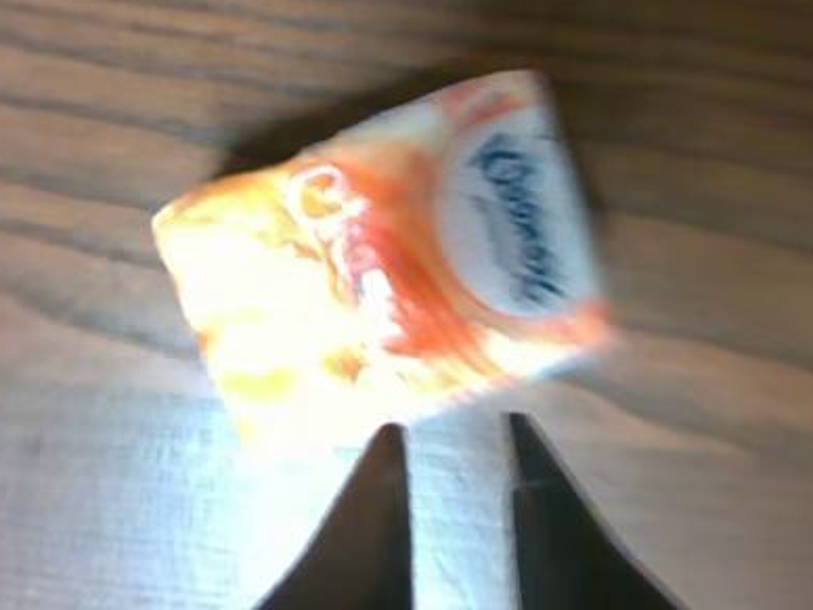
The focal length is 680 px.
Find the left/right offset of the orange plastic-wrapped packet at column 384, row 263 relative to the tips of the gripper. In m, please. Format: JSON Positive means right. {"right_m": -0.009}
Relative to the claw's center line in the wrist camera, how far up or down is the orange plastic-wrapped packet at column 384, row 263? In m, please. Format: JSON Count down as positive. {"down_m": -0.017}
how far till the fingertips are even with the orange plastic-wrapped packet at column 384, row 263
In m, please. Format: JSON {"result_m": 0.034}
